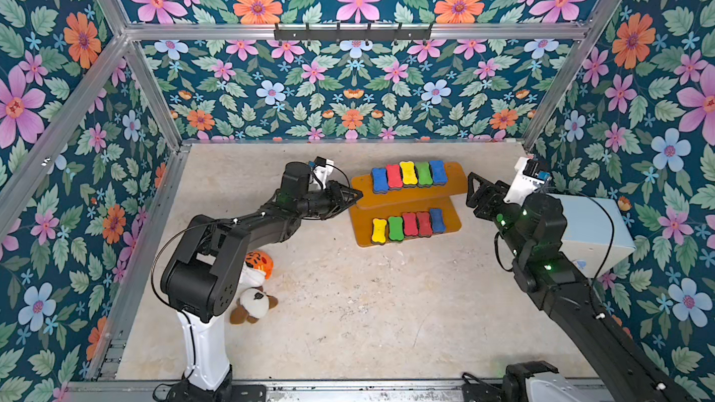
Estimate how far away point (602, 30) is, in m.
0.931
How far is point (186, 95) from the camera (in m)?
1.135
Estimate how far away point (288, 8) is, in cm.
92.7
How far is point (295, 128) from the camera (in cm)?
122.9
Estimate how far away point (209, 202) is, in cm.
108.6
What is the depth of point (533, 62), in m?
1.044
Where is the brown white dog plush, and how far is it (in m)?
(253, 303), 0.865 m
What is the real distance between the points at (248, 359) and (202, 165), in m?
0.611
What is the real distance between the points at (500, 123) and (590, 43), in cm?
33.4
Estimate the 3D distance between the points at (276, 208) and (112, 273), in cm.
51.0
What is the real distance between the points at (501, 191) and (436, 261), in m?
0.333
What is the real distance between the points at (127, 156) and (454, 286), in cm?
93.8
